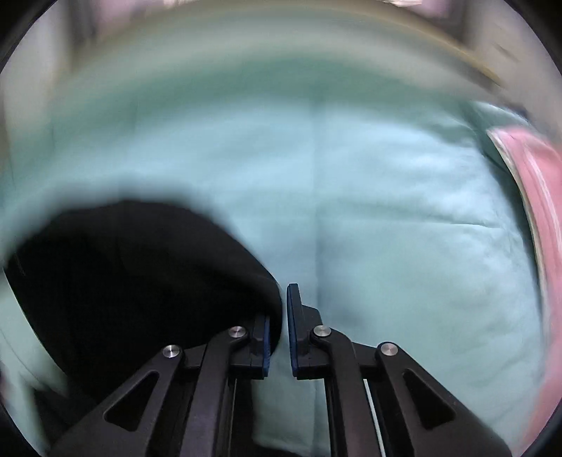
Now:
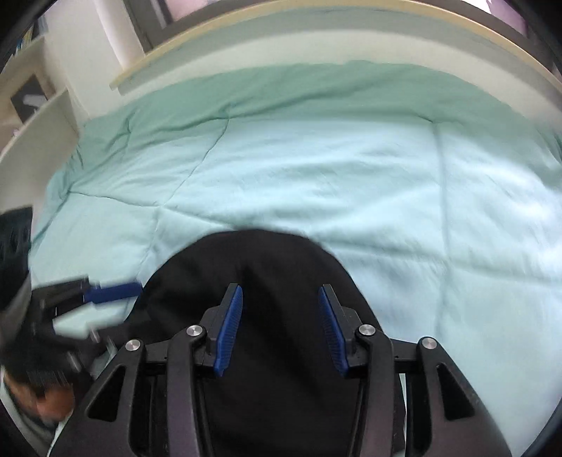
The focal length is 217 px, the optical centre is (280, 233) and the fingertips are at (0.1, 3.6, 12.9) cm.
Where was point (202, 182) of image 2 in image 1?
[111, 162]
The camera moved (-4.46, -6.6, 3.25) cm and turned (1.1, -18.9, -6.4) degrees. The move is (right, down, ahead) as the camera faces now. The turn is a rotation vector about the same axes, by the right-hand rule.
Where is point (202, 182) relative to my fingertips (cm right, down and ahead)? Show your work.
Same point in image 1: (111, 162)
Lens distortion: too large to triangulate
Depth by eye ≈ 30.2 cm
Right of the camera ≈ -11.6 cm
Down from the camera ≈ -7.6 cm
From the fingertips = (right, down, depth) - fingertips = (-11.6, -7.6, 30.2) - (0.1, 3.6, 12.9) = (-11.7, -11.2, 17.3) cm
Would the fingertips close on that exact spot? no
